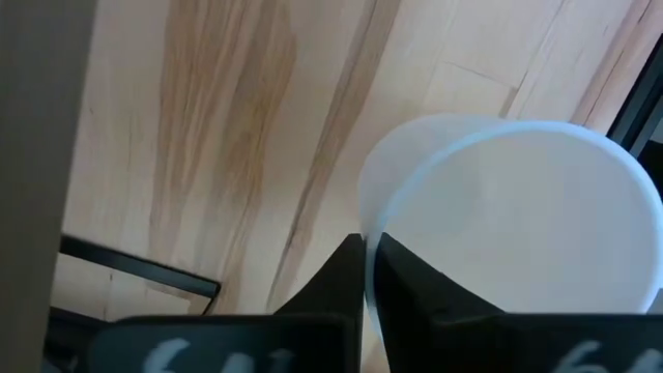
Query: How much greater is the camera distance to the white mug at (518, 223) than to the surface at (264, 341)? [cm] A rough figure will do. Format: JSON
Result: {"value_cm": 10}
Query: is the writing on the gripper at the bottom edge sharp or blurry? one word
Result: Blurry
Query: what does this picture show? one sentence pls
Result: A close-up wrist-camera view of a black gripper at the rim of a translucent white plastic cup, with a light wood-grain surface behind it.
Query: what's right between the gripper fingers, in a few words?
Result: the rim of a white cup
